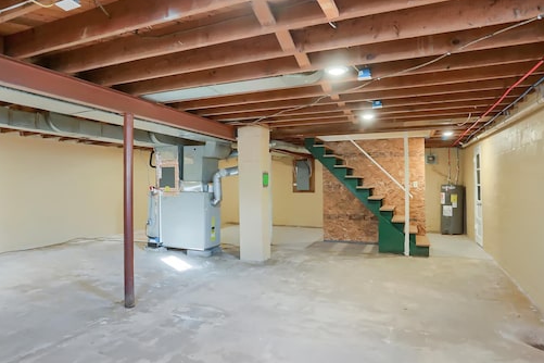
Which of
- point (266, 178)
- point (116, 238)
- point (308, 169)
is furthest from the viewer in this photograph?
point (308, 169)

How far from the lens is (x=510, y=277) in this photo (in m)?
4.59

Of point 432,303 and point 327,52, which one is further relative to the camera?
point 432,303

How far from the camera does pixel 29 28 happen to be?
253 centimetres

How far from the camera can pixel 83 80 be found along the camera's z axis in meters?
3.13

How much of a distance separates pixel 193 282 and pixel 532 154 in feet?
13.3

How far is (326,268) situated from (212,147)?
9.02 ft

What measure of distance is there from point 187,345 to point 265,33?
7.59ft

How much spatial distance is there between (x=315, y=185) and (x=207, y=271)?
18.5 ft

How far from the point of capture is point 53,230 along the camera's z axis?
23.7 ft

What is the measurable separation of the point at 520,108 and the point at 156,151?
546 centimetres

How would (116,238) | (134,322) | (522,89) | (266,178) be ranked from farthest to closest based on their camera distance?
(116,238), (266,178), (522,89), (134,322)

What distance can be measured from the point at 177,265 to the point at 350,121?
3373 millimetres

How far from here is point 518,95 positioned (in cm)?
390

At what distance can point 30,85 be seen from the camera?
2.74m

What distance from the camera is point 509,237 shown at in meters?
4.66

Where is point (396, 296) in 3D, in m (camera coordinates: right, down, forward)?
(1.35, 1.24, 3.87)

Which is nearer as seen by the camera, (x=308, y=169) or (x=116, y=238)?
(x=116, y=238)

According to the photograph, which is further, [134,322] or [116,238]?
[116,238]

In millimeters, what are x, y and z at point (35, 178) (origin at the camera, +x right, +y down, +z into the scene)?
(-4703, -51, 6882)

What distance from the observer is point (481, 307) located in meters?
3.58

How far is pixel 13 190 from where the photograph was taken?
6.49 metres

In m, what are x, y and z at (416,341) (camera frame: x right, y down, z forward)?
(1.12, 1.24, 2.78)
